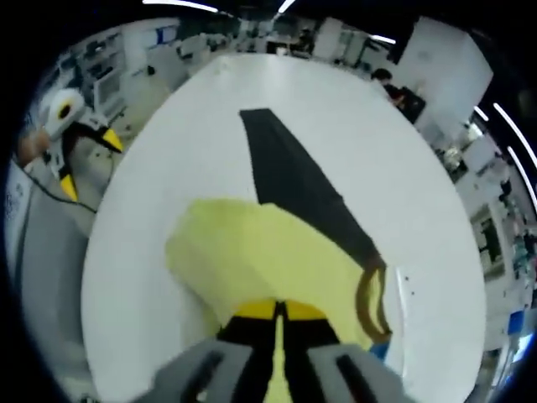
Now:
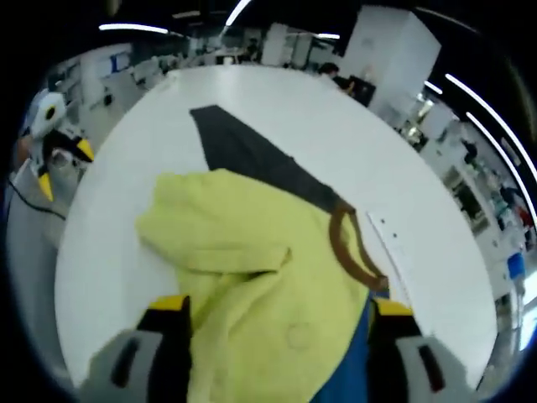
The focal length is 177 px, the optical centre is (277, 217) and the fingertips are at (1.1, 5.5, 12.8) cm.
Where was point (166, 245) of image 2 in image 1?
[194, 285]
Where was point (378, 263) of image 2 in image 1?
[389, 318]
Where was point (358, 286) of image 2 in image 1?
[366, 339]
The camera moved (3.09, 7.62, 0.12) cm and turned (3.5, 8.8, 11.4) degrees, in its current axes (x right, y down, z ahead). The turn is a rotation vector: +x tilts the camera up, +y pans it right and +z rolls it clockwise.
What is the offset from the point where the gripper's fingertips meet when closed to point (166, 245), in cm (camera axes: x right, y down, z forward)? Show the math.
In image 1: (194, 285)
Lens distortion: too large to triangulate
Depth by eye: about 18.4 cm
Right of the camera: about -13.6 cm
Down from the camera: about 3.5 cm
From the fingertips = (right, down, depth) - fingertips = (-13.6, 3.5, 18.4) - (1.1, 5.5, 12.8) = (-14.7, -2.0, 5.6) cm
Between the fingers? no
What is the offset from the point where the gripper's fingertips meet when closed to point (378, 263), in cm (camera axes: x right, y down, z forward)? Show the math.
In image 1: (389, 318)
Lens distortion: too large to triangulate
Depth by eye: about 23.0 cm
Right of the camera: about 15.4 cm
Down from the camera: about 7.0 cm
From the fingertips = (right, down, depth) - fingertips = (15.4, 7.0, 23.0) - (1.1, 5.5, 12.8) = (14.3, 1.5, 10.2) cm
Between the fingers? no
